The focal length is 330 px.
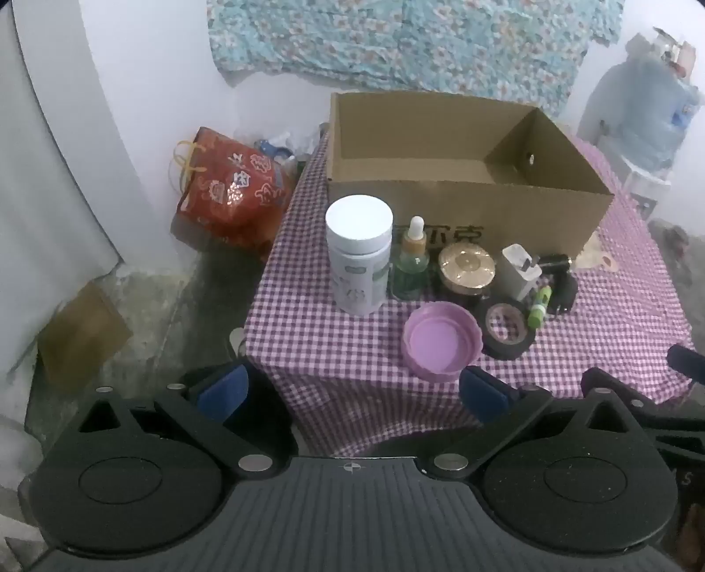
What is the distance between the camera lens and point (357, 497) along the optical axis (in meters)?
0.05

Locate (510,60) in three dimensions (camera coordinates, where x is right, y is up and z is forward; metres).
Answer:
(0.494, 0.714, 0.775)

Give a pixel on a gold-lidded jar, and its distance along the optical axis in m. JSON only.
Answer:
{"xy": [466, 268], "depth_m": 0.278}

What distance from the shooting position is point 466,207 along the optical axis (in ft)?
0.90

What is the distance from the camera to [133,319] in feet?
2.62

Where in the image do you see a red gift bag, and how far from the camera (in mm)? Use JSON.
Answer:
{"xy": [229, 193], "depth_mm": 711}

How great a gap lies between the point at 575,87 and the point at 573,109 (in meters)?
0.09

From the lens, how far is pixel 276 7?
2.271 feet

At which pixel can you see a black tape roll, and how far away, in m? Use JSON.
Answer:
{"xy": [506, 330], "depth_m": 0.271}

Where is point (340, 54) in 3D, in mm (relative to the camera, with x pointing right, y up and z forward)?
(-42, 713, 832)

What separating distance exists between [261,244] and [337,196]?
620mm

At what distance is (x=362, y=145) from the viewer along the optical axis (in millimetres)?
431

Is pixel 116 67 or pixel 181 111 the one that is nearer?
pixel 116 67

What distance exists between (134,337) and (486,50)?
4.392 feet

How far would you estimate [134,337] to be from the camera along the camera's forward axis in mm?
766

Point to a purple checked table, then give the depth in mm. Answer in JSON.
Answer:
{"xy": [317, 343], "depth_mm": 286}

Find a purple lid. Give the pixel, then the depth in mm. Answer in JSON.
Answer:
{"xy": [443, 341], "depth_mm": 274}

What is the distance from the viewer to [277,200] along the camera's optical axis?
32.54 inches

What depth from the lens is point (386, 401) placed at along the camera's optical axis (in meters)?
0.28

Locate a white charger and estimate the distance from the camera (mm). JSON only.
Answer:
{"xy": [518, 271], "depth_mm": 267}

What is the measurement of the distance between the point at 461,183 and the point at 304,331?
18.7 centimetres

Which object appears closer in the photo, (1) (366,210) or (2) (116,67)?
(1) (366,210)

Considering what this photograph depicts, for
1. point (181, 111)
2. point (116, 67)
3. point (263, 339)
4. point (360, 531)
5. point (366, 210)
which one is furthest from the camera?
point (181, 111)
